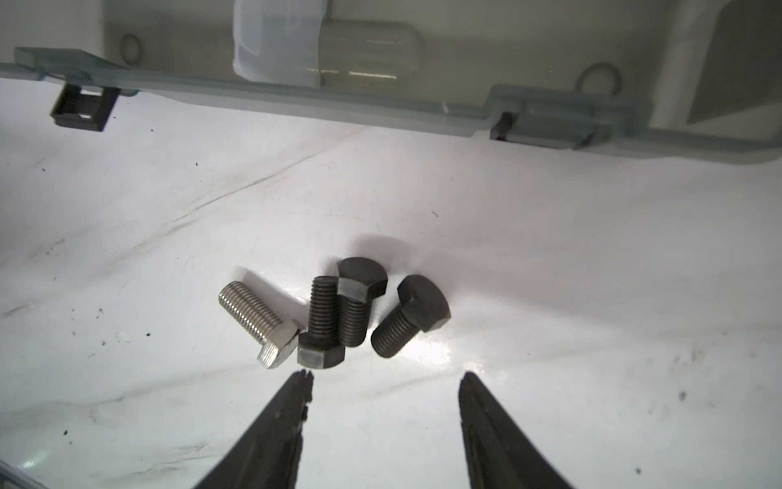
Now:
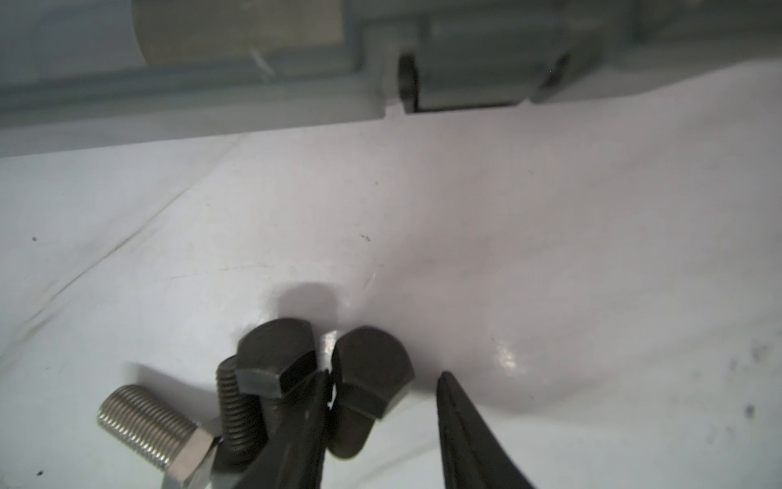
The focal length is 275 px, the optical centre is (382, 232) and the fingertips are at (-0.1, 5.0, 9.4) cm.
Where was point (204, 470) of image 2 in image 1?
[290, 346]
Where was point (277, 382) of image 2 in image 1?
[365, 291]
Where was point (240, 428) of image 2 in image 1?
[322, 322]
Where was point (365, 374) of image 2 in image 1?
[422, 300]
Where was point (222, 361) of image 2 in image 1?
[316, 276]
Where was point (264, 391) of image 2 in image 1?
[354, 296]
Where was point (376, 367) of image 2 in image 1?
[433, 299]
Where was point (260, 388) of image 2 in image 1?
[351, 293]
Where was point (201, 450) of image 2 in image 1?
[290, 333]
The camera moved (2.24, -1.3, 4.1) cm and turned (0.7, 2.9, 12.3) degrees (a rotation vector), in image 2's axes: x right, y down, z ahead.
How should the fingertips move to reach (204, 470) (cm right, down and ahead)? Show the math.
In image 1: (290, 346)
Lens distortion: small
With the camera's turn undone = (290, 346) rotated by (-0.7, -2.9, -12.3) degrees = (301, 371)
Parallax in y = 371 - 470 = -99 px
Pixels from centre = 371 - 232 = 139 px
Depth = (focal length * move down - pixels from centre * move ahead) / parallax = (275 * (-1.3) - 139 * 4.1) / (-99) = (-357.5 - 569.9) / (-99) = -927.4 / (-99) = 9.4 cm
Right of the camera ~ -6.1 cm
Down from the camera ~ 7.6 cm
Offset = (right, down, depth) - fingertips = (-6.1, 7.6, 9.4) - (-0.1, 5.0, 9.4) = (-6.0, 2.6, 0.0) cm
Between the fingers? no
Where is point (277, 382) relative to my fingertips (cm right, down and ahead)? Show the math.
In image 1: (365, 291)
Lens distortion: small
With the camera's turn undone = (365, 291) rotated by (-0.7, -2.9, -12.3) degrees = (364, 298)
Parallax in x = 364 - 277 = 87 px
Pixels from centre = 364 - 382 = -18 px
Depth = (focal length * move right - pixels from centre * move ahead) / parallax = (275 * 2.24 - (-18) * 4.1) / 87 = (616 - (-73.8)) / 87 = 689.8 / 87 = 7.9 cm
Right of the camera ~ -3.0 cm
Down from the camera ~ 4.1 cm
Offset = (right, down, depth) - fingertips = (-3.0, 4.1, 7.9) - (-0.1, 5.0, 9.4) = (-2.9, -0.9, -1.5) cm
Between the fingers? maybe
